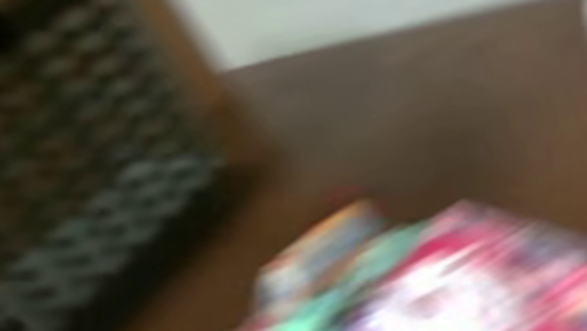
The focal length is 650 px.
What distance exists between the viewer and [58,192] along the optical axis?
0.545 meters

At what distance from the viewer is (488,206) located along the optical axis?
41.3 cm

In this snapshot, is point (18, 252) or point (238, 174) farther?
point (238, 174)

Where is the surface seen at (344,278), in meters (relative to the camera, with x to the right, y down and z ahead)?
(0.030, 0.064, 0.374)

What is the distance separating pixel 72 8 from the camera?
0.533 meters

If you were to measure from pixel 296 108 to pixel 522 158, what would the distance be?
371 millimetres

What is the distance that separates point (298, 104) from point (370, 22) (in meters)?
0.175

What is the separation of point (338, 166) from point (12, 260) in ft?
0.897

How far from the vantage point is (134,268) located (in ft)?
1.956

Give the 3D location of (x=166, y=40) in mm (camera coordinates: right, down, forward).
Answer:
(-212, -213, 1110)

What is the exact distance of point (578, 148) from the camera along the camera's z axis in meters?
0.403

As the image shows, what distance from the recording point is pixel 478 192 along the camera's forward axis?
43.0 centimetres

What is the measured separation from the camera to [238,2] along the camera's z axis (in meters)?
1.004

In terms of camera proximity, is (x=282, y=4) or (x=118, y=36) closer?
(x=118, y=36)

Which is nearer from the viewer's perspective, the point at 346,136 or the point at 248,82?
the point at 346,136

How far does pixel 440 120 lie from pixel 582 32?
13.7cm

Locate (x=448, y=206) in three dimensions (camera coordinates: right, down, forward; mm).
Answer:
(106, 28, 439)

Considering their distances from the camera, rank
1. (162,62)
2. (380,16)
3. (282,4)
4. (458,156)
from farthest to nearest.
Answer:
(282,4), (380,16), (162,62), (458,156)

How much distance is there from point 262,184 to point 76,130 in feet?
0.618

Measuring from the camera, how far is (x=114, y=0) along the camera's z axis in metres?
0.557

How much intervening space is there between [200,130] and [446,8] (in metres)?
0.339

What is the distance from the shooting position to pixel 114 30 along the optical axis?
55.9 cm

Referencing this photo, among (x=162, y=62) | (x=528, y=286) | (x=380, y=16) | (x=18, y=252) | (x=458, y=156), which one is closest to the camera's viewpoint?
(x=528, y=286)
